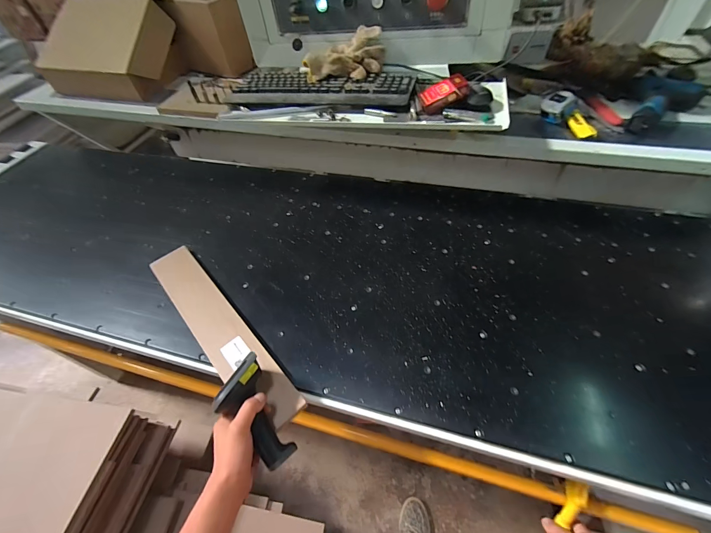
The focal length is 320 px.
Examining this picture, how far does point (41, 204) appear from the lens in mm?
912

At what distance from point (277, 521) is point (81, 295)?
91.4 cm

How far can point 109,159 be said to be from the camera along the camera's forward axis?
102.2cm

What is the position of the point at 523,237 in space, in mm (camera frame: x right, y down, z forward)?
(387, -67, 728)

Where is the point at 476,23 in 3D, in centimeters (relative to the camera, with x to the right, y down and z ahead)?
(26.1, -52.4, 68.3)

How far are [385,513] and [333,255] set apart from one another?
3.600 feet

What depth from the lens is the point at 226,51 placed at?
972 mm

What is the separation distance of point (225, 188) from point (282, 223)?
237 mm

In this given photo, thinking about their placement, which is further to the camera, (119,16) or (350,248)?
(119,16)

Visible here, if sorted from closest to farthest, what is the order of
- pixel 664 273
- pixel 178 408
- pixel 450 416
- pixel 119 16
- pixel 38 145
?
pixel 450 416, pixel 664 273, pixel 119 16, pixel 38 145, pixel 178 408

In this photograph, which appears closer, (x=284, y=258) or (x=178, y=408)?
(x=284, y=258)

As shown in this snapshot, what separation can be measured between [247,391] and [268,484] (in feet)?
3.43

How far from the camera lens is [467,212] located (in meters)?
0.79

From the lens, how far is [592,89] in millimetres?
847

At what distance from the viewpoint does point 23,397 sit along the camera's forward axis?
926 mm

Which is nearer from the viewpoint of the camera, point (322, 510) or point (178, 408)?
point (322, 510)

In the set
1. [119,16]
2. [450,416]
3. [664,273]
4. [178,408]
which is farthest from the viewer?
[178,408]

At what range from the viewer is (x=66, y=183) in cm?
97.4

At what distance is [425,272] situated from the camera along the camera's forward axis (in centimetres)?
68.4

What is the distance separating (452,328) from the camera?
0.60m

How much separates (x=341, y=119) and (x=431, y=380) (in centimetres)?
55.5

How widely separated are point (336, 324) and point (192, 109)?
30.00 inches

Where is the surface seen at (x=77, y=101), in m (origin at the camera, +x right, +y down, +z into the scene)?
(-0.918, -0.544, 1.046)
